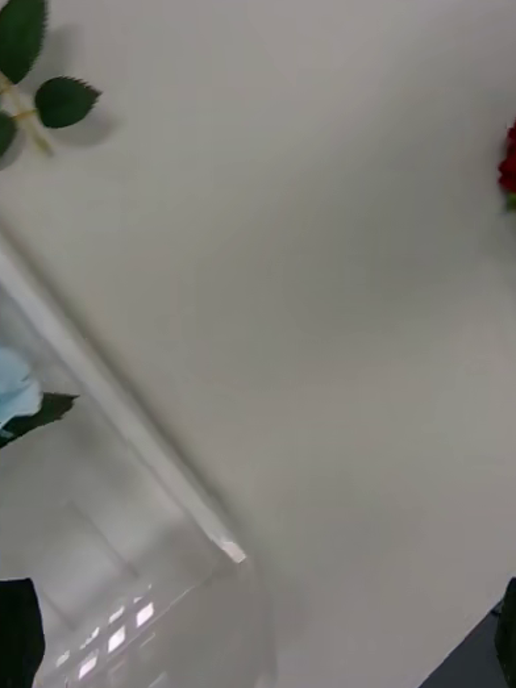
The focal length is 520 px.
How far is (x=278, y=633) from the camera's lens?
40.5 centimetres

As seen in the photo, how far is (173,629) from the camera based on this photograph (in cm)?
34.6

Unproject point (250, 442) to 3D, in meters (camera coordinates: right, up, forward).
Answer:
(-0.005, -0.074, 0.390)

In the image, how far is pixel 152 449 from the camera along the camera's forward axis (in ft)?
1.081

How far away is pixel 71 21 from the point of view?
1.111 feet

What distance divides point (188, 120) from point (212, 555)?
31.1cm

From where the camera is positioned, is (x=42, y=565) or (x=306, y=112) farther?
(x=306, y=112)

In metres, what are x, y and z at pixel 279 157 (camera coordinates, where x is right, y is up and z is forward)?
(0.016, 0.140, 0.384)

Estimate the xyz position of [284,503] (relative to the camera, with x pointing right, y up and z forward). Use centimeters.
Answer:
(2.1, -12.3, 40.1)

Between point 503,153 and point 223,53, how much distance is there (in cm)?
25.6

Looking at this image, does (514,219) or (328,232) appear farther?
(514,219)

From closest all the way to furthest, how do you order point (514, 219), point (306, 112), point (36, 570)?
point (36, 570) < point (306, 112) < point (514, 219)

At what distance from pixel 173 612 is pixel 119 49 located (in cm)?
38.9

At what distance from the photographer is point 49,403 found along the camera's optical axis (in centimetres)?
33.2

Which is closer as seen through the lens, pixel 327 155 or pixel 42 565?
pixel 42 565

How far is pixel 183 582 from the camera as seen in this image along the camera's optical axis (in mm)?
367

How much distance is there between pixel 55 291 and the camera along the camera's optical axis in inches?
13.58

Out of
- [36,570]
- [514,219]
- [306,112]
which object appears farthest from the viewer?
[514,219]

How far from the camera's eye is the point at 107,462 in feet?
1.145

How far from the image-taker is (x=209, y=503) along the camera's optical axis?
0.347 metres

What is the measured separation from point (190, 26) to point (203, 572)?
0.389 m

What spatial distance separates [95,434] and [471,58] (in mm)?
429

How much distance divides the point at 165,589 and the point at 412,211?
1.137 ft
